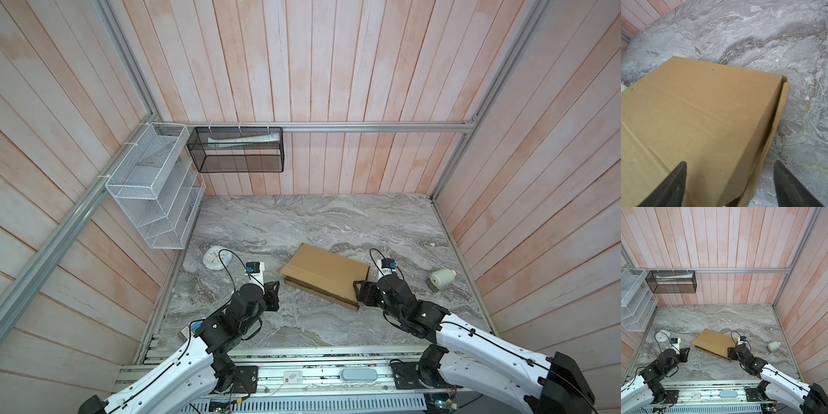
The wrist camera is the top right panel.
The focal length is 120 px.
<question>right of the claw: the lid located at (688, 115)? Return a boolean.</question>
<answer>false</answer>
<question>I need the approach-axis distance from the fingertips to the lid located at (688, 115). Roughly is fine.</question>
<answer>~7 cm</answer>
